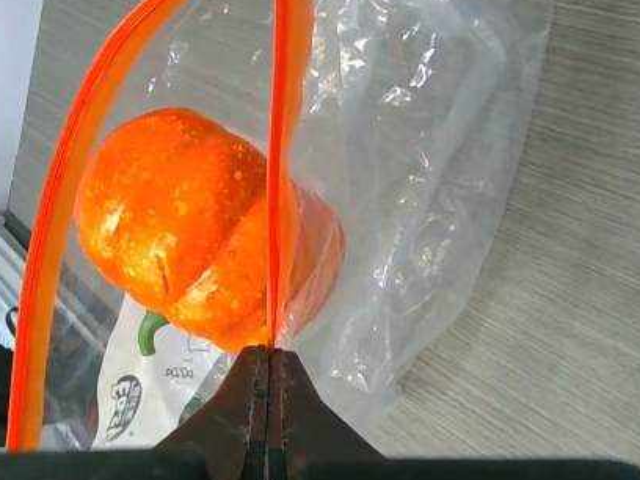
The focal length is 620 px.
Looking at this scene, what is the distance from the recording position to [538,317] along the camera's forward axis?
311 millimetres

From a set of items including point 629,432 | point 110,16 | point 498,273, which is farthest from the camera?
point 110,16

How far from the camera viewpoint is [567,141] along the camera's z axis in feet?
0.996

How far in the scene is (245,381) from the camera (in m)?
0.114

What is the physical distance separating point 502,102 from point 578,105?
3.4 centimetres

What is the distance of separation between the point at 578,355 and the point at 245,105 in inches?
10.73

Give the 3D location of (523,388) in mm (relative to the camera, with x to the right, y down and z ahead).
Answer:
(104, 76, 315)

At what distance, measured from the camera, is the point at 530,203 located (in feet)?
1.032

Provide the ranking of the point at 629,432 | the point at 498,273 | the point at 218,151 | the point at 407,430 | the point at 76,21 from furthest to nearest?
the point at 76,21, the point at 407,430, the point at 498,273, the point at 629,432, the point at 218,151

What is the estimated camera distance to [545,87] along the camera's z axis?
311mm

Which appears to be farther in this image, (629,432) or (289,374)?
(629,432)

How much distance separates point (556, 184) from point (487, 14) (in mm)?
90

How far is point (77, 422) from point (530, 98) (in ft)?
1.438

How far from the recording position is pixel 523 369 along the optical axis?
315 millimetres

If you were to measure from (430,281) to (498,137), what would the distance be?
81 millimetres

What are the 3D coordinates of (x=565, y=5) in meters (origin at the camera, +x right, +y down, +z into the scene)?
(0.115, -0.110, 0.305)

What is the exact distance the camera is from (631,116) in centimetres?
28.6

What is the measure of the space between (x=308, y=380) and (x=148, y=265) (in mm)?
56

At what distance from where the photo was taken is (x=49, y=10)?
24.46 inches

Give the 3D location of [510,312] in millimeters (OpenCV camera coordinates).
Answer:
(98, 38, 320)

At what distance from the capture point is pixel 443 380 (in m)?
0.344

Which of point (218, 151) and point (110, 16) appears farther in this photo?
point (110, 16)

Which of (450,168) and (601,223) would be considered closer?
(601,223)
